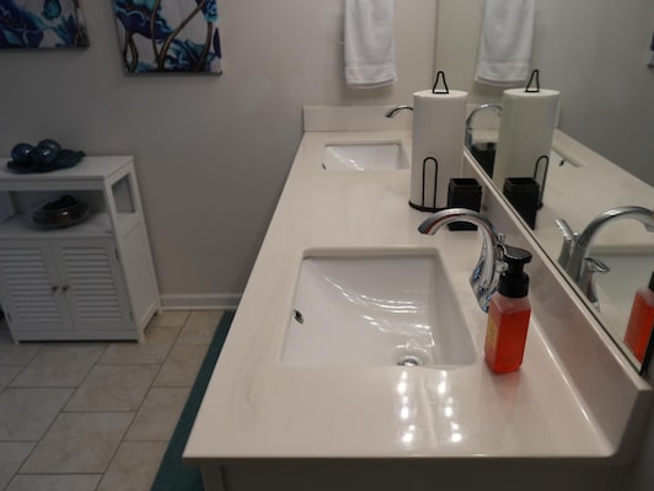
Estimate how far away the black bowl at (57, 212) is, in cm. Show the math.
Edge pixels: (35, 225), (85, 202)
True size ≈ 24.0 cm
Size in pixels = √((85 - 35)² + (225 - 202)²) = 55 px
Focal length ≈ 500 px
Distance from the camera = focal length · true size / size in pixels = 500 · 24.0 / 55 = 218.2 cm
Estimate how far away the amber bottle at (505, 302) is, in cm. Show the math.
Edge pixels: (516, 247), (502, 374)
True size ≈ 18.6 cm
Size in pixels = √((516 - 502)² + (374 - 247)²) = 128 px
Distance from the camera = focal length · true size / size in pixels = 500 · 18.6 / 128 = 72.7 cm
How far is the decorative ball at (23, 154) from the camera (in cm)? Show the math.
Edge pixels: (23, 142), (23, 167)
True size ≈ 10.5 cm
Size in pixels = 167 - 142 = 25 px
Distance from the camera = focal length · true size / size in pixels = 500 · 10.5 / 25 = 210.0 cm
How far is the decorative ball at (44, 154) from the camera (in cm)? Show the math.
Edge pixels: (31, 154), (59, 154)
True size ≈ 11.7 cm
Size in pixels = 59 - 31 = 28 px
Distance from the camera = focal length · true size / size in pixels = 500 · 11.7 / 28 = 208.9 cm
